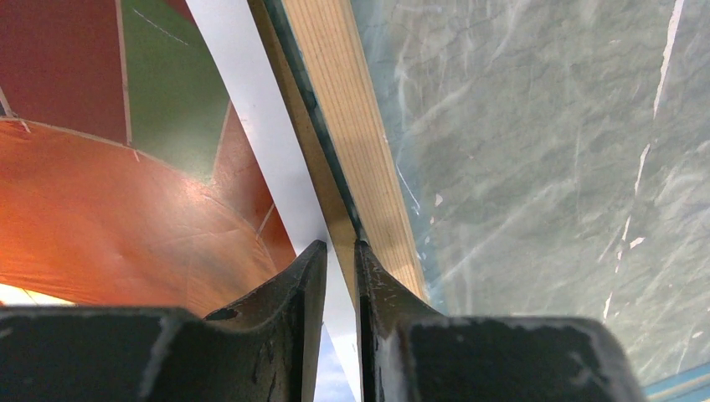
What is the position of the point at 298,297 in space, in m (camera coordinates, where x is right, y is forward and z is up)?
(-0.013, 0.086, -0.022)

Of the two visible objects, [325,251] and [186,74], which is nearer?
[186,74]

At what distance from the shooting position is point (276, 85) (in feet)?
0.374

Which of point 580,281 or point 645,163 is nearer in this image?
point 645,163

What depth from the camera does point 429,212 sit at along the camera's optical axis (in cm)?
15.8

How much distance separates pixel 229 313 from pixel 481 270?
0.469 ft

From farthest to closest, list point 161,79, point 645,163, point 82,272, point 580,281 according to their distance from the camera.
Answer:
point 580,281 → point 645,163 → point 82,272 → point 161,79

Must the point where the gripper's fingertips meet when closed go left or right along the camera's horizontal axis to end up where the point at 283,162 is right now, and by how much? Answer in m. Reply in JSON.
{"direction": "left", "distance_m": 0.019}

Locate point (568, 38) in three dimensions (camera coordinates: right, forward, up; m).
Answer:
(0.078, 0.130, 0.060)

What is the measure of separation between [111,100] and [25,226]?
5.6 cm

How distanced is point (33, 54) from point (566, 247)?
227 mm

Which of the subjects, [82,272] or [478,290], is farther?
[478,290]

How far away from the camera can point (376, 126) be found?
13.0cm

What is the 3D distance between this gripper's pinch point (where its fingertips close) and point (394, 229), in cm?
2.5

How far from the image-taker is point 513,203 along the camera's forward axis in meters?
0.165

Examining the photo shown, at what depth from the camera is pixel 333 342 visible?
18.6 centimetres

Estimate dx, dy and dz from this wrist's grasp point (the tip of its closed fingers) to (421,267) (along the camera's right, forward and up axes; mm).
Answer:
(39, 25, -13)

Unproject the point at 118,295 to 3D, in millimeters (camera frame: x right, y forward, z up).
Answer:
(-93, 142, -36)

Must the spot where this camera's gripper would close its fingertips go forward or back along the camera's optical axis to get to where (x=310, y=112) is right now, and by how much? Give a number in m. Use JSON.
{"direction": "back", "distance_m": 0.026}

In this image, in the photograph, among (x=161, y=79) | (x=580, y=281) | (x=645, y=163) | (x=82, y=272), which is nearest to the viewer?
(x=161, y=79)

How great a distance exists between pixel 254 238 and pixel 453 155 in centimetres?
8.6

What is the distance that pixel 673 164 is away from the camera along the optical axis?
17.3 centimetres

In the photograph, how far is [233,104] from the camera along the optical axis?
0.114 metres

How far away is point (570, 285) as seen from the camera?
0.205 meters

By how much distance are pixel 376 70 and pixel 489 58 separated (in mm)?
42

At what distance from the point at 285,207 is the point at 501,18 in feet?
0.330

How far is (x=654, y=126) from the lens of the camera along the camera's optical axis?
15.9 centimetres
